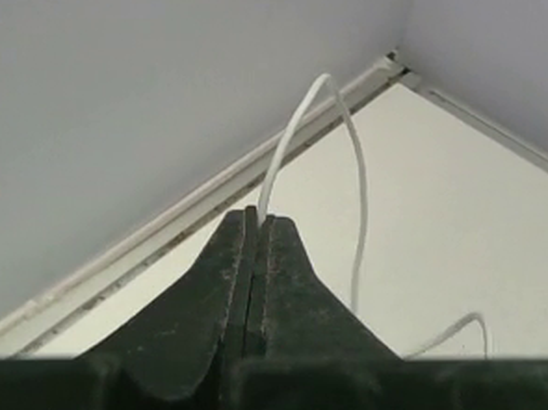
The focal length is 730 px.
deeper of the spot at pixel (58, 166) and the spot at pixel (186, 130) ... The spot at pixel (186, 130).
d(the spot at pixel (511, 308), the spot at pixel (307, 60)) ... 0.321 m.
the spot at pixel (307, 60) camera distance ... 0.758 m.
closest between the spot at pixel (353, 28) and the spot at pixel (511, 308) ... The spot at pixel (511, 308).
